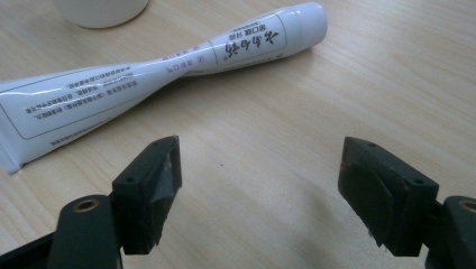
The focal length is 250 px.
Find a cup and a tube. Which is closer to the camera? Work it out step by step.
Cup: at (90, 14), depth ~ 17.1 cm
Tube: at (56, 104), depth ~ 12.0 cm
Compare the depths: 12.0 < 17.1
Closer: tube
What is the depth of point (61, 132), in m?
0.126
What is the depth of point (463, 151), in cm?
13.1
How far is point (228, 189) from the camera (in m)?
0.124
